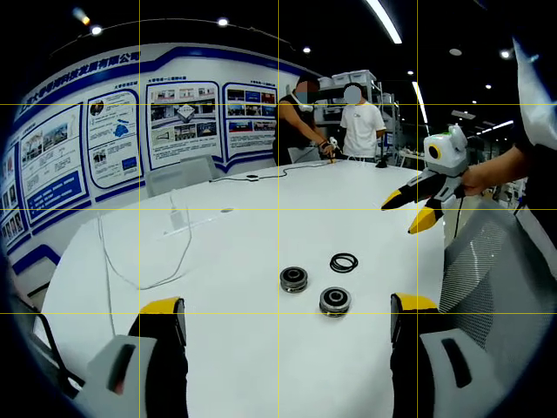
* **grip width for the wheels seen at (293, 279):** 4 centimeters
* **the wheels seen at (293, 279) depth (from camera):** 26 centimeters
